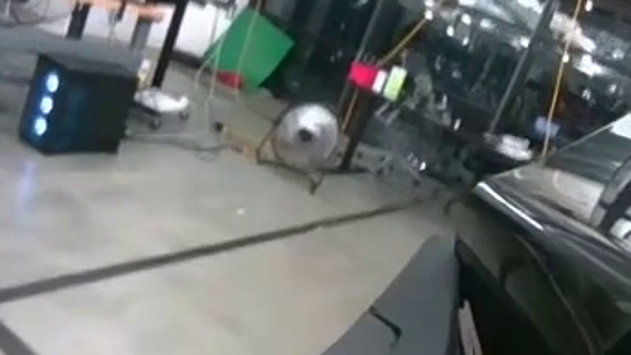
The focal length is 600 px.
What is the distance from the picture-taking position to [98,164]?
3434mm

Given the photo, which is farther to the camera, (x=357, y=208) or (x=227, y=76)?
(x=227, y=76)

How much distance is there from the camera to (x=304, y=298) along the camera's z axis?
108.28 inches

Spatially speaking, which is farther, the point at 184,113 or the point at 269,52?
the point at 269,52

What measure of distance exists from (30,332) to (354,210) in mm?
2397

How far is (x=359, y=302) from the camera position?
2863 millimetres

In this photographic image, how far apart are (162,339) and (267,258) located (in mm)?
902

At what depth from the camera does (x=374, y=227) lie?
3.90 metres

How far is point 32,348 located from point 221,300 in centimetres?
75.2

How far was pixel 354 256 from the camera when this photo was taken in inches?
131.93

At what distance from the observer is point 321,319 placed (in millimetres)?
2616

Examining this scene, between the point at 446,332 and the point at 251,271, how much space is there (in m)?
2.81

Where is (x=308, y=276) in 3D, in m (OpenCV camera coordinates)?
(-0.024, 0.483, 2.960)

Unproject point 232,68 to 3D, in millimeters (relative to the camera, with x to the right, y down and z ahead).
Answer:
(-687, -935, 5294)

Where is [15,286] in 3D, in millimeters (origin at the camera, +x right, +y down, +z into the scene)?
(-997, 366, 2206)

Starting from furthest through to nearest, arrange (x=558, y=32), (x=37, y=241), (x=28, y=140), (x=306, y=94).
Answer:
(x=306, y=94) > (x=558, y=32) > (x=28, y=140) > (x=37, y=241)

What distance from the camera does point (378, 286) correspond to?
122.06 inches

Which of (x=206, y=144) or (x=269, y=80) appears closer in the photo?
(x=206, y=144)

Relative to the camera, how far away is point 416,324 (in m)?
0.07

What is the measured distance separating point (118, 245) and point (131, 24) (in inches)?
69.06

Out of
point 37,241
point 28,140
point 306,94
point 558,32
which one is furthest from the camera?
point 306,94

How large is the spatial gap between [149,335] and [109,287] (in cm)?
30.6

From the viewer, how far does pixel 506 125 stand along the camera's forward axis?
159.37 inches
